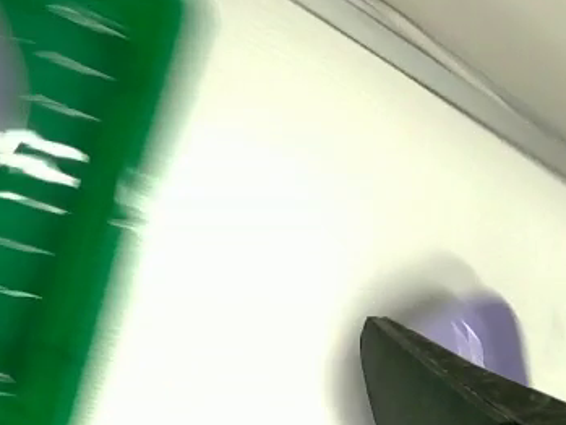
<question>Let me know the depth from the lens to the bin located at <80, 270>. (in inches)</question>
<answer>12.4 in</answer>
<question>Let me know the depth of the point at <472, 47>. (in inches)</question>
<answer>19.6 in</answer>
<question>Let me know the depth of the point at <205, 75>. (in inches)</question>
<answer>15.3 in</answer>
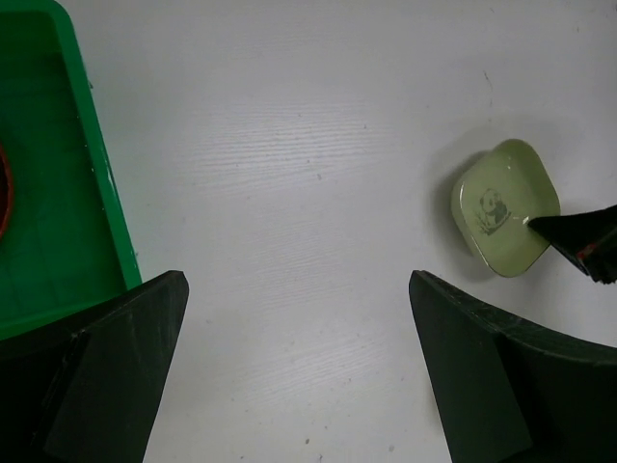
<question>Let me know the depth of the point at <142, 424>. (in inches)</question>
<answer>4.4 in</answer>
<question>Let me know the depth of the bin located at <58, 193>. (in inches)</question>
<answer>12.5 in</answer>
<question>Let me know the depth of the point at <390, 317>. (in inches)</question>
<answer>17.0 in</answer>
